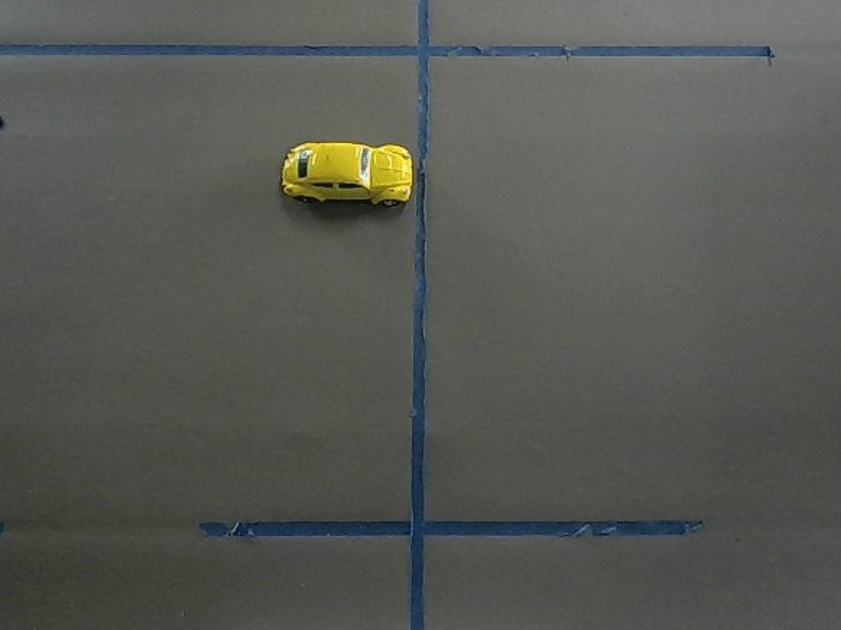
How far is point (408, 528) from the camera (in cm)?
75.7
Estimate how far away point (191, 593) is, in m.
0.74
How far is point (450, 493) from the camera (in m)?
0.76
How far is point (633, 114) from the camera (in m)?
0.88
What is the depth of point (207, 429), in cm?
78.4
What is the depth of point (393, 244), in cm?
83.5
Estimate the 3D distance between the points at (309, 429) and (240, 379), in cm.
6.8
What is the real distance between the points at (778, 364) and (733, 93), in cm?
24.0
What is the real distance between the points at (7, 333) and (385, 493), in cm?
32.7
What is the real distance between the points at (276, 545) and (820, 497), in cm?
41.1
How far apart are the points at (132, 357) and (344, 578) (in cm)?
23.7
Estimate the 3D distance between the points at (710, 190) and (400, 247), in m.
0.27
